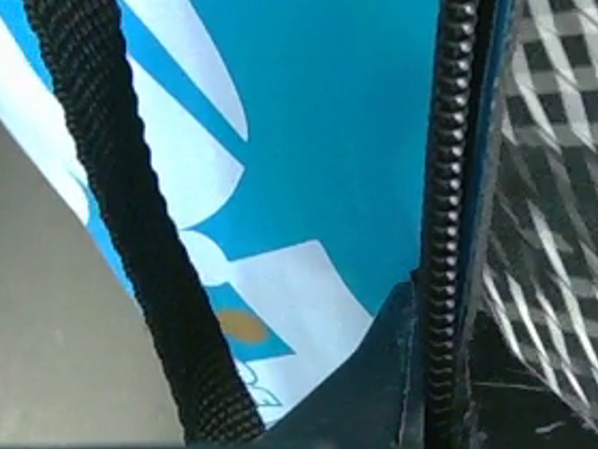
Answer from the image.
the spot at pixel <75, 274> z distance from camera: 0.253 m.
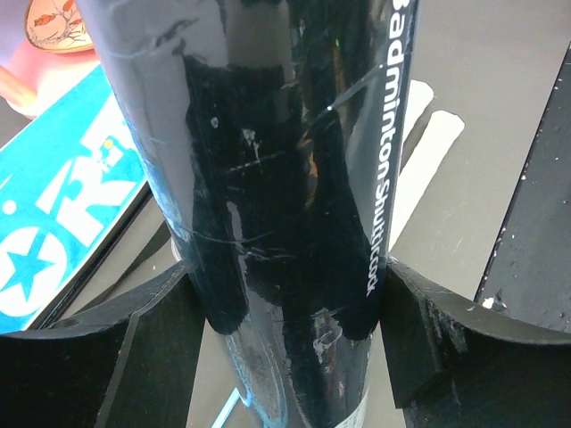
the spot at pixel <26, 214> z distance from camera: 0.401 m.
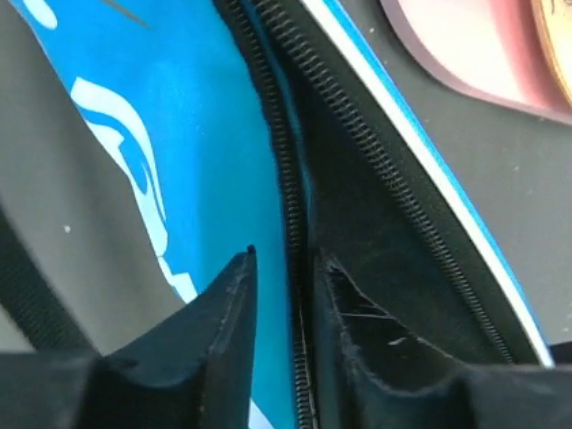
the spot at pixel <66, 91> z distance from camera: 0.249 m.
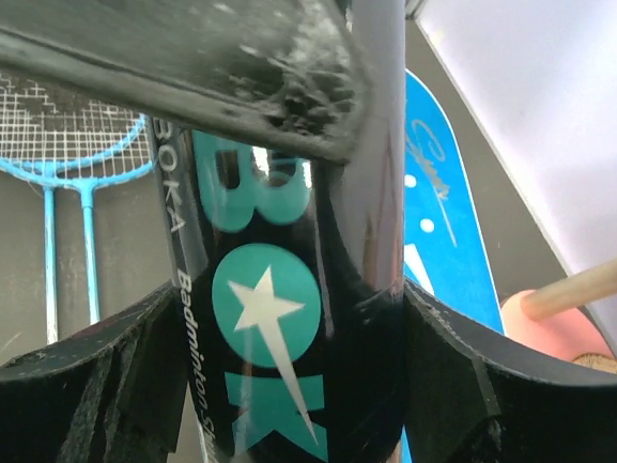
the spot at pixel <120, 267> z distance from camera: 0.367 m.
